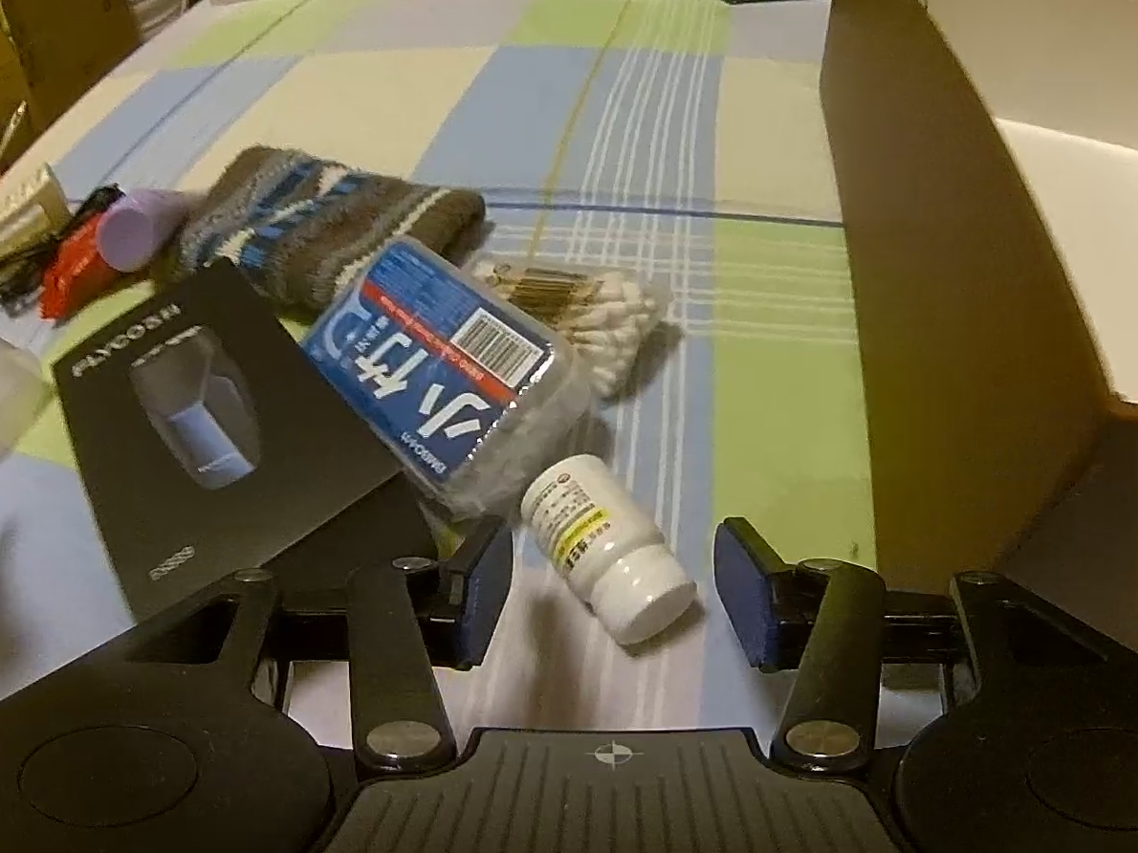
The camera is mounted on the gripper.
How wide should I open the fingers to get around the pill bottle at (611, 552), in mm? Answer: 26 mm
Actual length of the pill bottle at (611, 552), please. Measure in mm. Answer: 51 mm
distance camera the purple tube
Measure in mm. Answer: 235 mm
